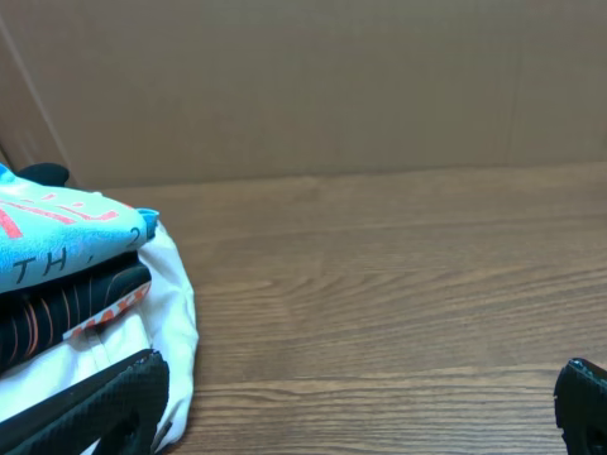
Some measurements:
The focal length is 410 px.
Check: the cloth at x=39, y=231 lies to the left of the end effector?
1: No
2: Yes
2
In the direction the gripper is pointing, how far off is the cloth at x=39, y=231?
1: 2.5 centimetres
2: 5.6 centimetres
3: 26.7 centimetres
4: 12.2 centimetres
4
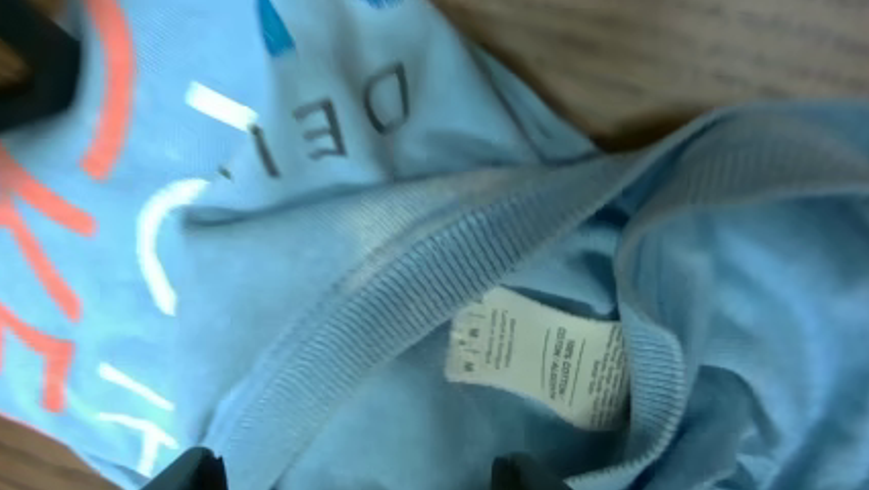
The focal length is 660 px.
Check: the cloth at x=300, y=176 lies to the left of the end effector?
1: Yes
2: No
1
In the direction the gripper is pointing, how far off is the small white label?
1: 3.5 centimetres
2: 19.0 centimetres
3: 6.1 centimetres
4: 10.8 centimetres
3
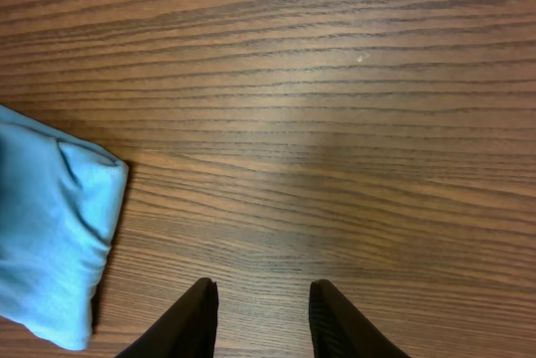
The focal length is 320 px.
Check: the cloth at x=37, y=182 lies to the left of the end effector?
1: Yes
2: No
1
In the direction the gripper is pointing, how far off is the cloth?
1: 3.5 centimetres
2: 7.3 centimetres
3: 15.4 centimetres
4: 32.5 centimetres
3
